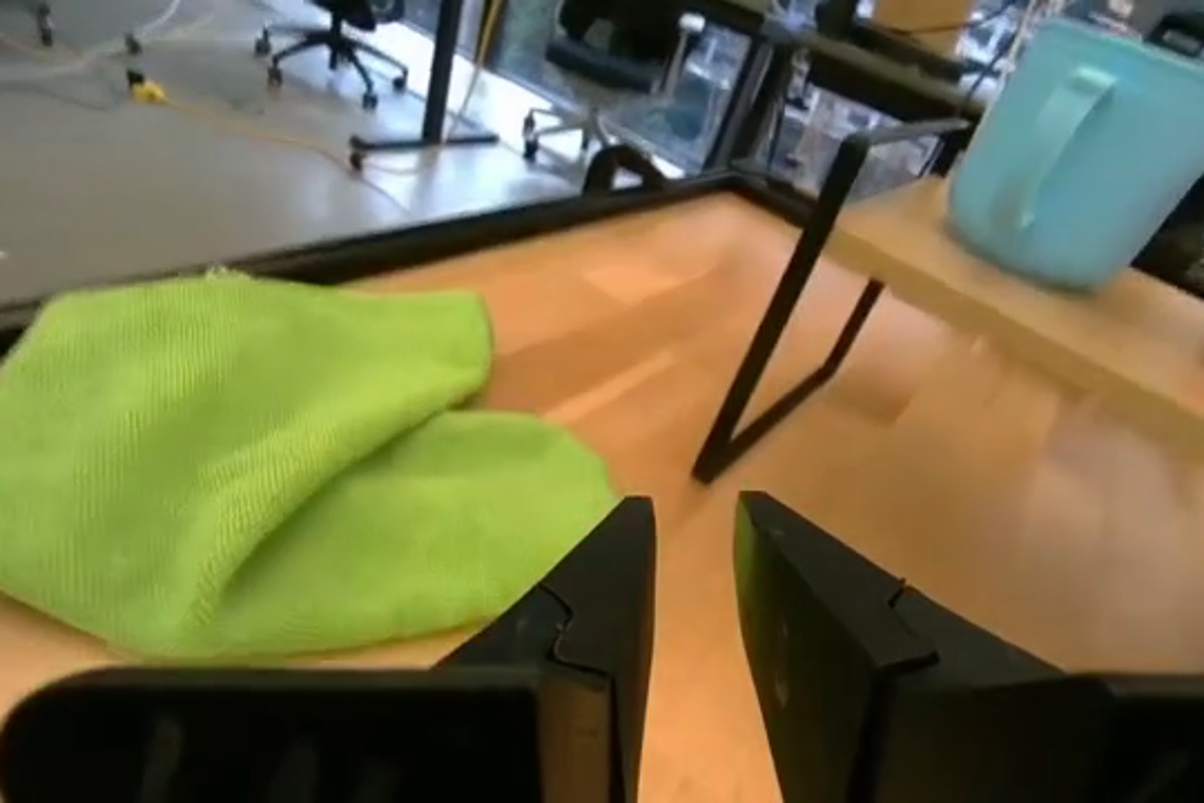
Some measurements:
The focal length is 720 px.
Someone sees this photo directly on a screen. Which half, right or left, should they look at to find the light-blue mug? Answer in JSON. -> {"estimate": "right"}
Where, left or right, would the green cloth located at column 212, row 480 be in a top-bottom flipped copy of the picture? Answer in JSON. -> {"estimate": "left"}
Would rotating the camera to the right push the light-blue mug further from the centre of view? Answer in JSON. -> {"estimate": "no"}
